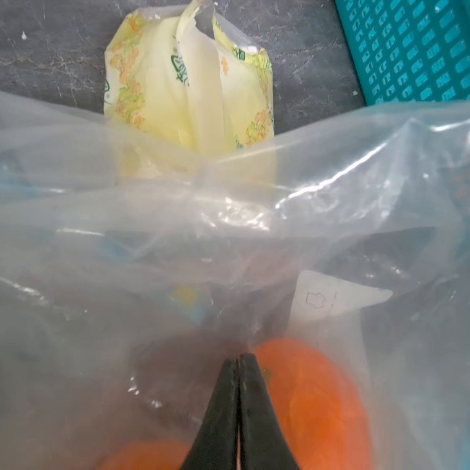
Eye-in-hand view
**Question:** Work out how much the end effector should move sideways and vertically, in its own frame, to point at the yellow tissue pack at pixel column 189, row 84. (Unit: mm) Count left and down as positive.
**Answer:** [27, -88]

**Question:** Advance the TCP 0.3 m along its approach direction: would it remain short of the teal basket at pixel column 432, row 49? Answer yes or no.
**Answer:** No.

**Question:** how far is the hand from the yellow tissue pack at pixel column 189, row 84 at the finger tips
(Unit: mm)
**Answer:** 132

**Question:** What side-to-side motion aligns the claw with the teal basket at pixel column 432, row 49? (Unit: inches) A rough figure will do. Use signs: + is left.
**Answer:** -5

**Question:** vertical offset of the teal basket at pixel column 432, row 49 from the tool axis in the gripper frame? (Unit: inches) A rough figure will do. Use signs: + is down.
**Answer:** -4

